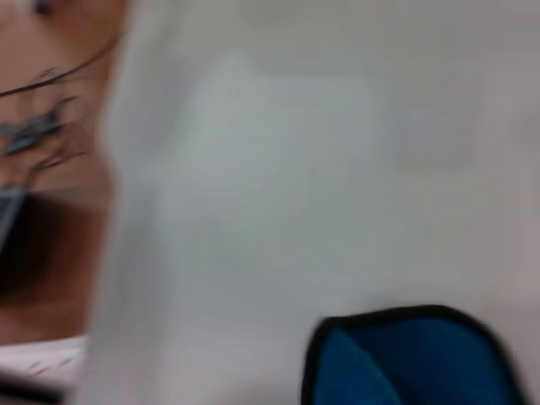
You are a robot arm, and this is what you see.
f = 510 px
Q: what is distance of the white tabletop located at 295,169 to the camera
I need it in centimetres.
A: about 33.5 cm
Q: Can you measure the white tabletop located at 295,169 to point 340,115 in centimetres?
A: about 5.0 cm
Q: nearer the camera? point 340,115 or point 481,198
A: point 481,198
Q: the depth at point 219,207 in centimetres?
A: about 33.4 cm
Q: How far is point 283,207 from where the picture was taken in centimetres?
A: about 32.4 cm
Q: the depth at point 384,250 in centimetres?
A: about 29.8 cm
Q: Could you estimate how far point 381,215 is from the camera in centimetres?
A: about 30.8 cm
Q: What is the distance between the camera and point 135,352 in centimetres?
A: about 30.3 cm
